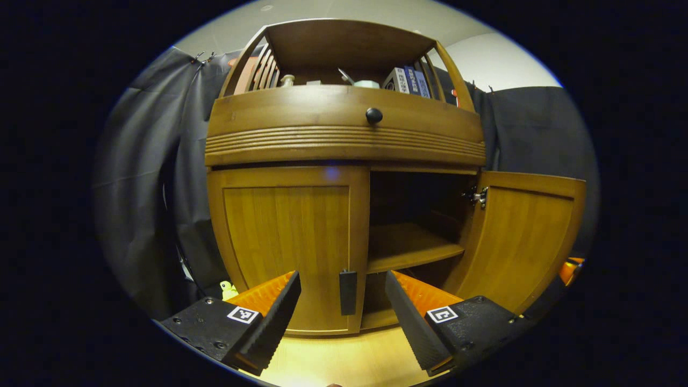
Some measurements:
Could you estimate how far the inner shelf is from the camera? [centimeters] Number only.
35.4
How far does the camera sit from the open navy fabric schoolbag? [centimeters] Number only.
Not visible.
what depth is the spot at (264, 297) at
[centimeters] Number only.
8.9
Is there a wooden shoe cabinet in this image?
Yes.
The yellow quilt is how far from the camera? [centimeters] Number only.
Not visible.
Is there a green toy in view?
Yes.
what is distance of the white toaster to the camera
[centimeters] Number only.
Not in this picture.
